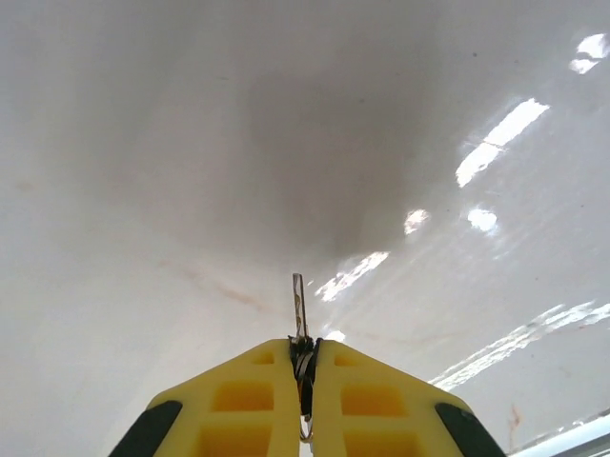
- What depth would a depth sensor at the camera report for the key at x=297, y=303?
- 0.121 m
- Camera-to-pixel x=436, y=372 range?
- 0.127 m
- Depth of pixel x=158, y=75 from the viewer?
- 0.093 m
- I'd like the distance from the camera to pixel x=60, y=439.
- 0.192 m
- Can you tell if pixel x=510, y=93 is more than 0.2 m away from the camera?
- No
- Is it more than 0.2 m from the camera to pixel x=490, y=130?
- No
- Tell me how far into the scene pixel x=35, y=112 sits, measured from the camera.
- 0.103 m
